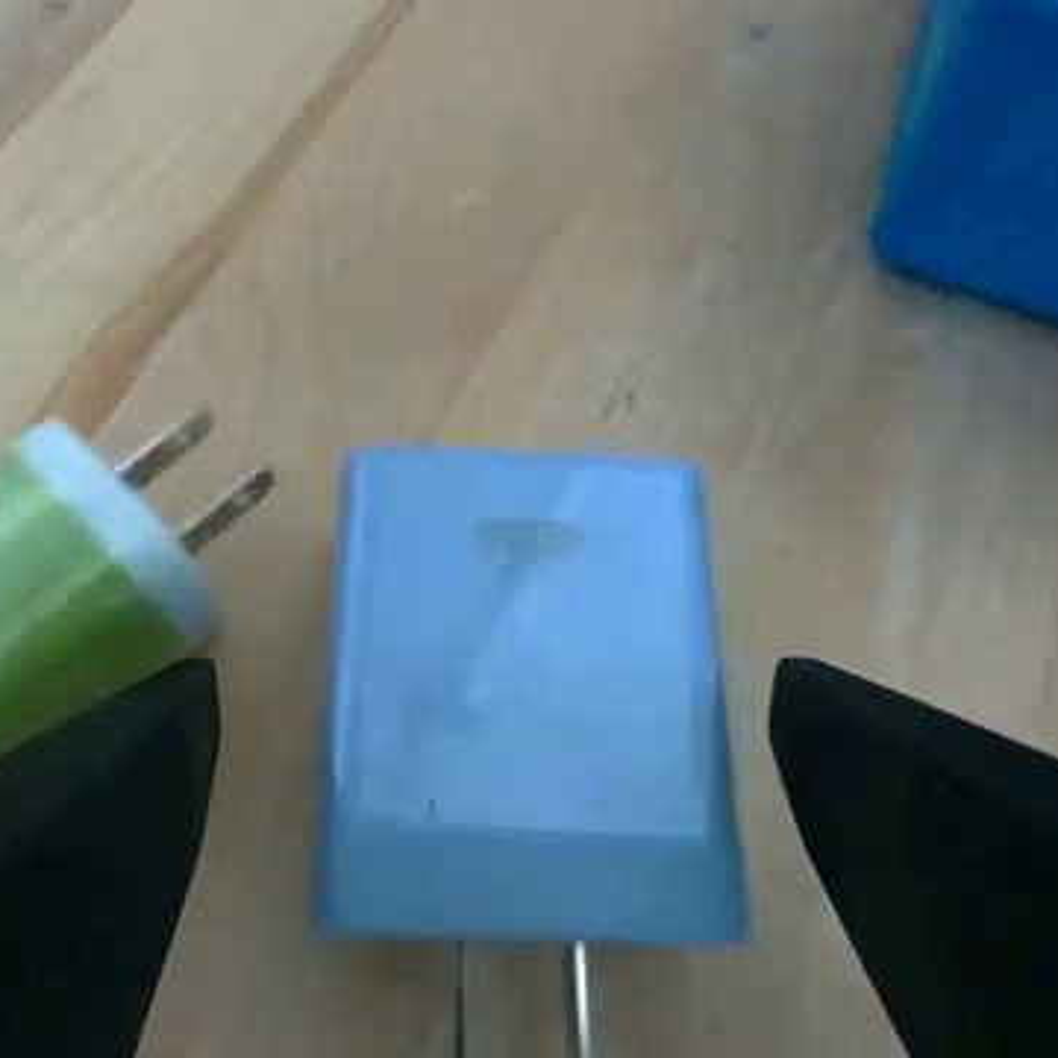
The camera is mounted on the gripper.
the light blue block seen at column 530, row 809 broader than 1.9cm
yes
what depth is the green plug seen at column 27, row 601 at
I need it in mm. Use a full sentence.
From the lens, the green plug seen at column 27, row 601 is about 102mm away.
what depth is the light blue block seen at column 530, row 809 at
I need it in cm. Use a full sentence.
The light blue block seen at column 530, row 809 appears at a camera distance of 9.7cm.
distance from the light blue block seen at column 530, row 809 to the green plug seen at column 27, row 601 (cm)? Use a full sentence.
From the light blue block seen at column 530, row 809 to the green plug seen at column 27, row 601 it is 5.7cm.
